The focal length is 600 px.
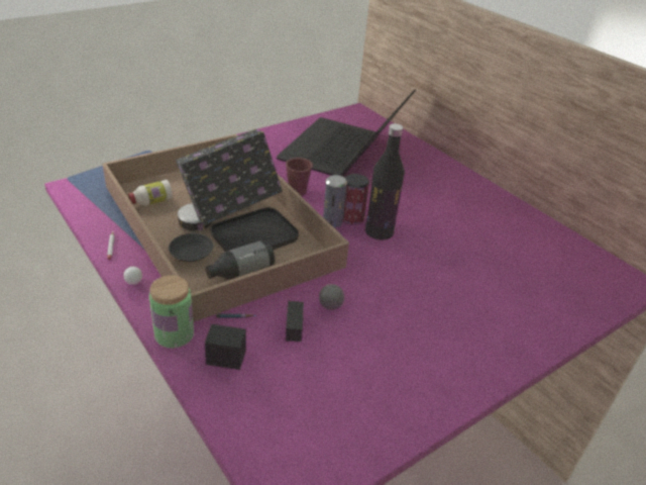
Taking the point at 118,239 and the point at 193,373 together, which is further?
the point at 118,239

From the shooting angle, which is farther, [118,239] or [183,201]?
[183,201]

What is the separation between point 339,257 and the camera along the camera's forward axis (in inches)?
55.73

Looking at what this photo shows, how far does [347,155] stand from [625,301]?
2.855 ft

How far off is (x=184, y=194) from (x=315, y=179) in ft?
1.258

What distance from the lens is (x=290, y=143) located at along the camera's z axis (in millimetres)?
1903

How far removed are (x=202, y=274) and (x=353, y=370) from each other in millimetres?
429

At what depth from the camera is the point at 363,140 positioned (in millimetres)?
1951

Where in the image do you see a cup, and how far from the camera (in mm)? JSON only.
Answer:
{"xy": [299, 174], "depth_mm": 1630}

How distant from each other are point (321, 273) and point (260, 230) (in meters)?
0.222

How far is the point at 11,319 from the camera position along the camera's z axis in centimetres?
235.0

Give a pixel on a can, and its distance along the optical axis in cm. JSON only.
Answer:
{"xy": [355, 199], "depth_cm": 154.4}

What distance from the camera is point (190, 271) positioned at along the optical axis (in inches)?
54.85

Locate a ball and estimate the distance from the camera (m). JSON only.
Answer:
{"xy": [132, 275], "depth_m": 1.324}

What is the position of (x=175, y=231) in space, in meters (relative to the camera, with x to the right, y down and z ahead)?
(-0.374, -0.027, 1.509)

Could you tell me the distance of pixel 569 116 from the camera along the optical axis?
1.551 metres

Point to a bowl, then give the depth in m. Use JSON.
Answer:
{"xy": [191, 247], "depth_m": 1.459}

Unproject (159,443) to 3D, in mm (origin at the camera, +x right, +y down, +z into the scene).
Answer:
(-539, 661, 1969)

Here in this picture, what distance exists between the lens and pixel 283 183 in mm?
1597

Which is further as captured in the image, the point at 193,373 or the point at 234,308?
the point at 234,308

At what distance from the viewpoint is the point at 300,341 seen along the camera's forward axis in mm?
1246
